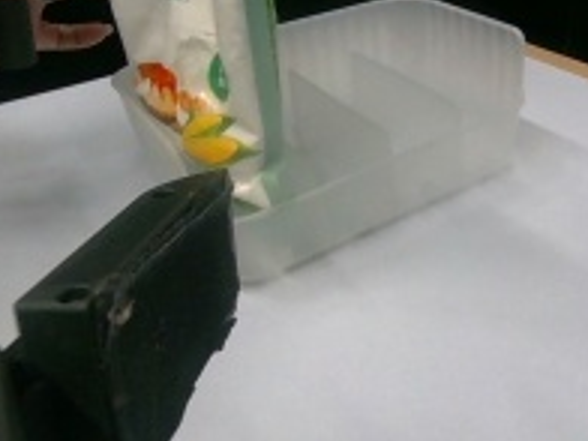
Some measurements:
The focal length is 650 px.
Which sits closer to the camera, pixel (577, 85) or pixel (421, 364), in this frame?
Pixel (421, 364).
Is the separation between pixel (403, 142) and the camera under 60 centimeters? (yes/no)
Yes.
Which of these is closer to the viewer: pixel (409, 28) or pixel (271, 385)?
Pixel (271, 385).
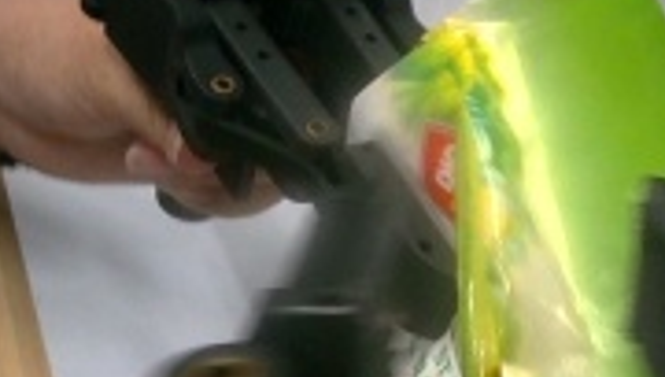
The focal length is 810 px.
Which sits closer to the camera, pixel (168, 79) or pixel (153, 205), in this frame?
Pixel (168, 79).
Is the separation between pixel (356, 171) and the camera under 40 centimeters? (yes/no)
Yes.
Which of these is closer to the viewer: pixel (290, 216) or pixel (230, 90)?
Pixel (230, 90).
